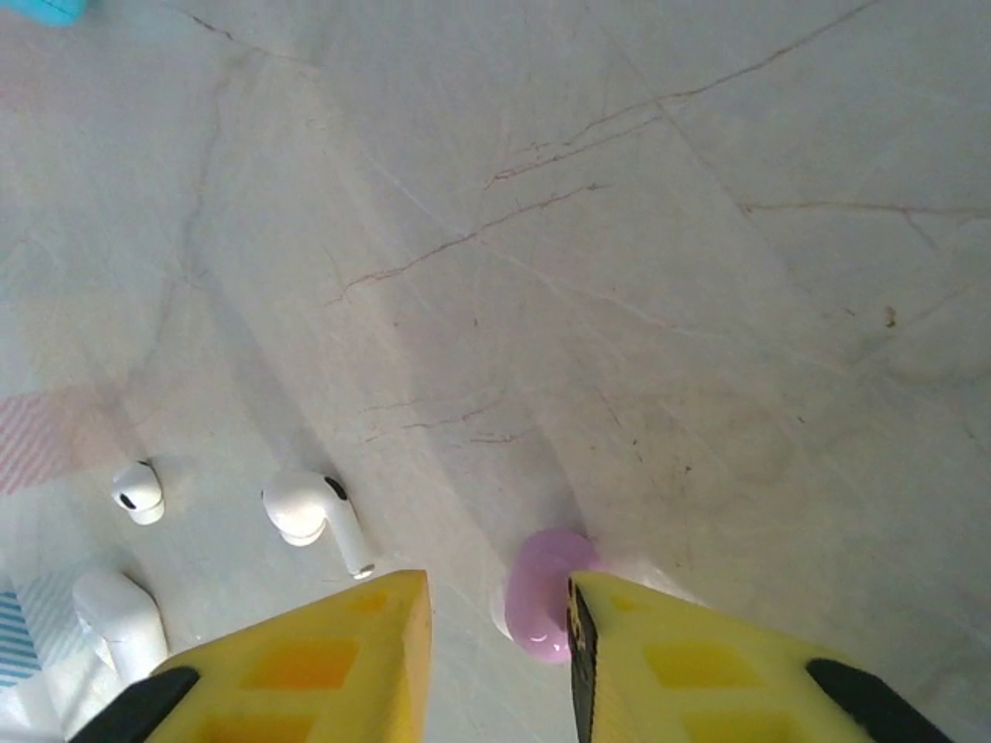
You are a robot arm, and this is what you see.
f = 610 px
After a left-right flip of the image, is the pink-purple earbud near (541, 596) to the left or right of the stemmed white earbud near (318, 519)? left
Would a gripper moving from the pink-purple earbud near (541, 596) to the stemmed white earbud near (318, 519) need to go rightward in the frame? no
